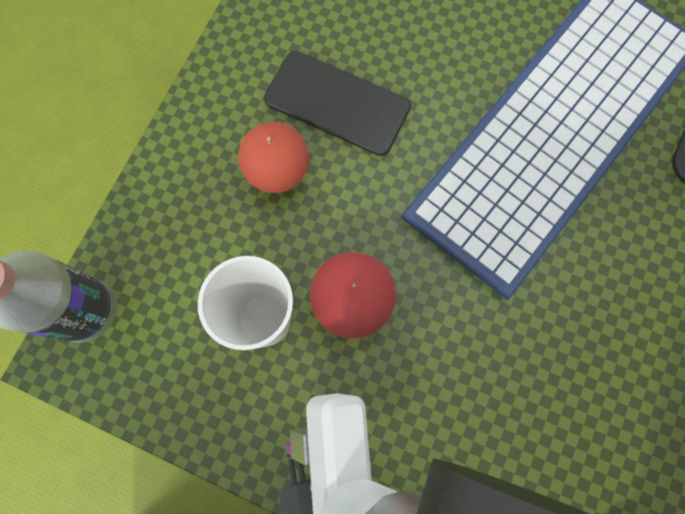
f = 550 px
Figure out the depth difference between the cup at [246, 303] and the closer plug at [296, 493]
[centimeters] Number only. -> 14.3
Estimate the true distance between the keyboard at [549, 140] and the plug at [296, 493]. [centimeters] Number only. -> 40.7
I'm wondering how far pixel [682, 155] is from the cup at [246, 303]. [centimeters] Number only. -> 46.2
Please estimate how far the phone at [337, 103] lies from pixel [300, 94]. [centimeters] Number only. -> 4.0
